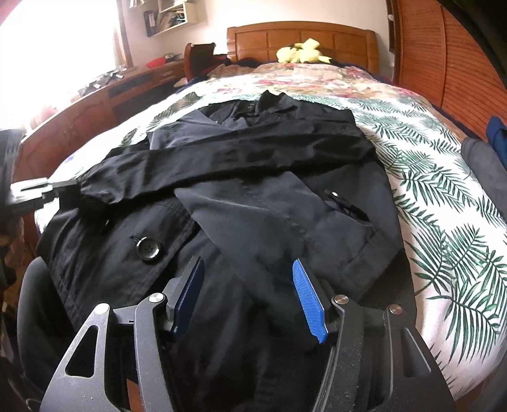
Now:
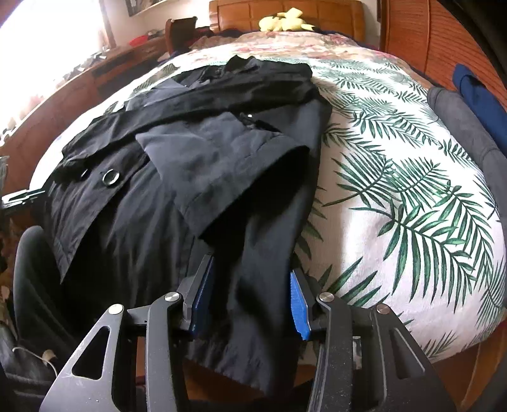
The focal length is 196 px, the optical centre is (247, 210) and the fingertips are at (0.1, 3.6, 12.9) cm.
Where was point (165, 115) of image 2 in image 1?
[215, 167]
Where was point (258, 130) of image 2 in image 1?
[346, 215]
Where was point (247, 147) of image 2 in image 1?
[345, 244]
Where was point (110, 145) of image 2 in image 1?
[141, 196]
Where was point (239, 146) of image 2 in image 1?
[331, 239]
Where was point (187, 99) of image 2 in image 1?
[240, 148]
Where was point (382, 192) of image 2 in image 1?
[446, 275]
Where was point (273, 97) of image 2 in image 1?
[335, 155]
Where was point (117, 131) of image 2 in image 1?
[148, 177]
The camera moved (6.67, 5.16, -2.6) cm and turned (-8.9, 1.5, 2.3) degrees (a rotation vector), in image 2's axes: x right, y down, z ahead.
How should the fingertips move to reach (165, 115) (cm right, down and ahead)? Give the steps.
In image 1: (215, 167)
Lens distortion: too large to triangulate
Depth ~ 22.7 cm
Right of the camera ~ -11.3 cm
Down from the camera ~ -13.0 cm
Offset = (right, down, depth) - fingertips = (-11.3, -13.0, 22.7) - (0.1, 3.6, 12.9) = (-11.4, -16.6, 9.8) cm
Is that point where the fingertips would close? no
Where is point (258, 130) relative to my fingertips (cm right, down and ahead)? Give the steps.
In image 1: (346, 215)
Lens distortion: too large to triangulate
Depth ~ 16.7 cm
Right of the camera ~ 1.0 cm
Down from the camera ~ -7.3 cm
Offset = (right, down, depth) - fingertips = (1.0, -7.3, 16.7) - (0.1, 3.6, 12.9) = (0.9, -10.9, 3.8) cm
Is that point where the fingertips would close? no
